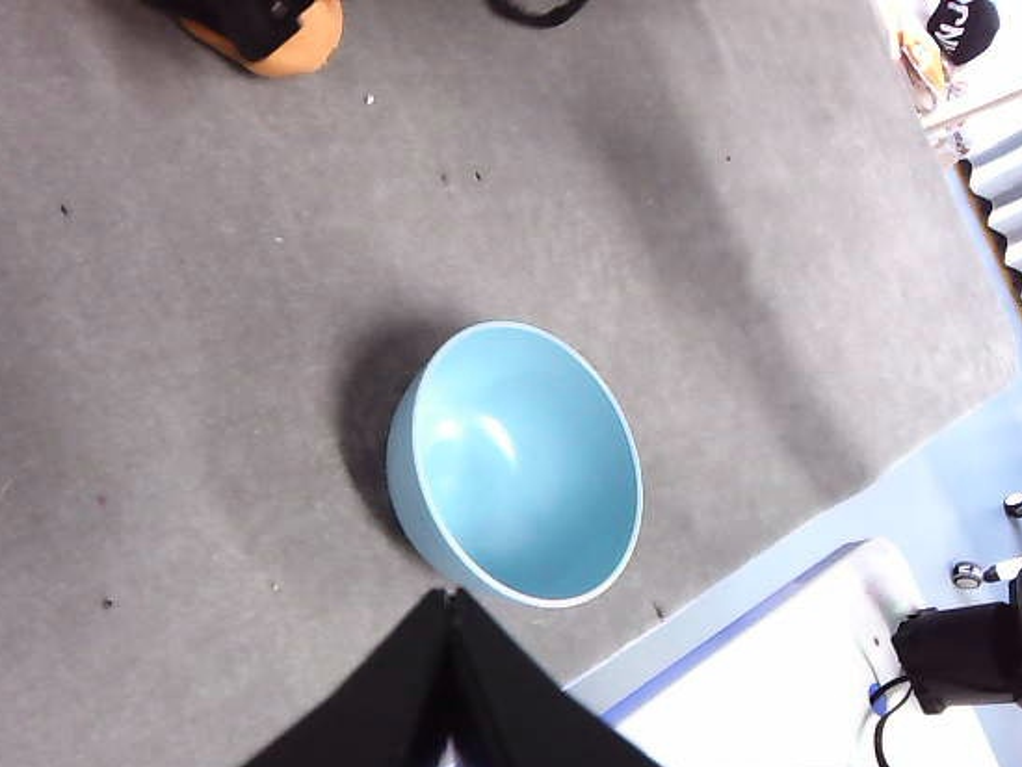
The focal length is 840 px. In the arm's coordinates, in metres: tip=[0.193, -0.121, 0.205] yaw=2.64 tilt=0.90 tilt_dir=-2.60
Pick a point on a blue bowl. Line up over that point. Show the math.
Blue bowl: at (513, 463)
Going straight down, the gripper lands at: (123, 731)
Error right in the picture: about 0.158 m
Error up in the picture: about 0.124 m
Picture right, in the arm's axes = (cos(yaw), sin(yaw)) = (cos(2.64), sin(2.64)) = (-0.877, 0.481)
Picture up, in the arm's axes = (-sin(yaw), cos(yaw)) = (-0.481, -0.877)
Move = error right * picture right + error up * picture up = 0.158 * (-0.877, 0.481) + 0.124 * (-0.481, -0.877) = (-0.198, -0.033) m
Goal = tip + move = (0.193, -0.121) + (-0.198, -0.033) = (-0.005, -0.154) m
Distance to move = sqrt((-0.198)^2 + (-0.033)^2) = 0.201 m
Lined up already (within 0.02 m)? 0.201 >= 0.02, so no
